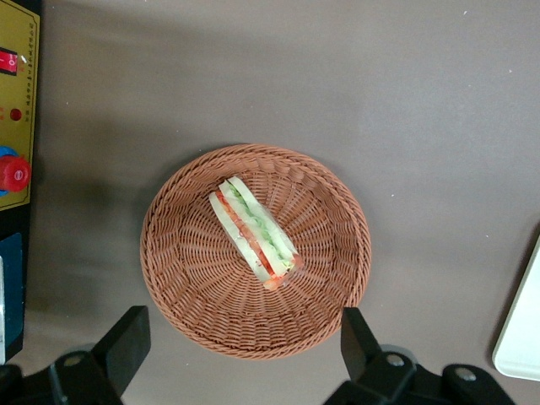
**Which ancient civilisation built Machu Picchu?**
The Inca

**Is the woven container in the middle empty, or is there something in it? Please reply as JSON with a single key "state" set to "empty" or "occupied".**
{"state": "occupied"}

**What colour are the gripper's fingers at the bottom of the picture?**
The gripper's fingers are black.

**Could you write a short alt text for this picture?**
A sandwich sits in a round wicker basket on a grey surface, with black gripper fingers at the bottom edge.

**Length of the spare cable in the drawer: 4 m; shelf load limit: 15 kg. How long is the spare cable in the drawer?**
4 m

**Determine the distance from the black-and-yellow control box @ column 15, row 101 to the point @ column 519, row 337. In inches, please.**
29.4

